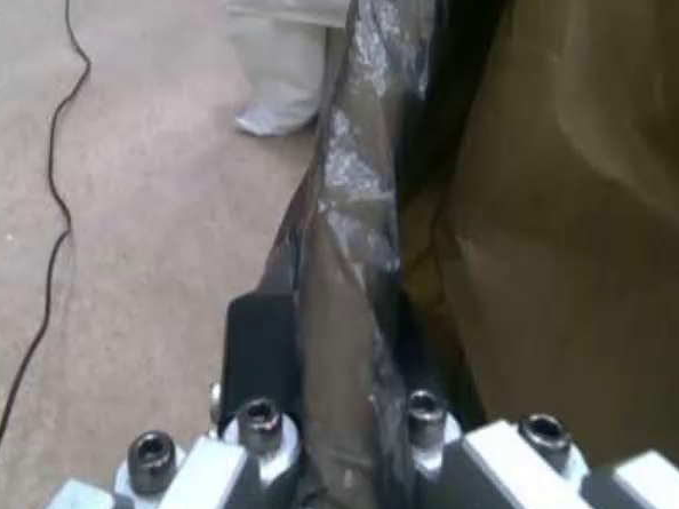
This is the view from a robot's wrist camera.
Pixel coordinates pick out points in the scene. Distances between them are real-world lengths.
Measured point to point, the point at <154, 90> and the point at <112, 387> are 639 millimeters apart.
The point at <154, 90> lies at roughly 1164 millimeters from the camera.
In this image, the depth of the point at <45, 162> is roughly 956 millimeters.
The depth gap between the point at <112, 387> and the farther point at <7, 90> is 442 millimeters.
The distance separating the point at <102, 112> and the point at <7, 90> is roughly 228 millimeters.
